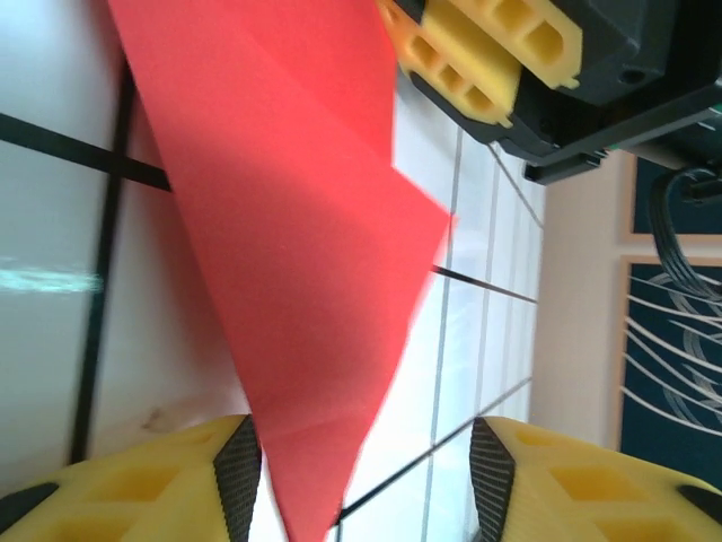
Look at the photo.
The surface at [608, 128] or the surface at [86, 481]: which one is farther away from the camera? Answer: surface at [608, 128]
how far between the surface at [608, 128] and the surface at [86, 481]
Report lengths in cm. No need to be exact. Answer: 15
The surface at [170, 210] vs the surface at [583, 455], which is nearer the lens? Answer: surface at [583, 455]
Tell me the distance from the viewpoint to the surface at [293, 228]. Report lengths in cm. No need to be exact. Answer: 10
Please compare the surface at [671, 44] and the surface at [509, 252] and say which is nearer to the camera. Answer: surface at [671, 44]
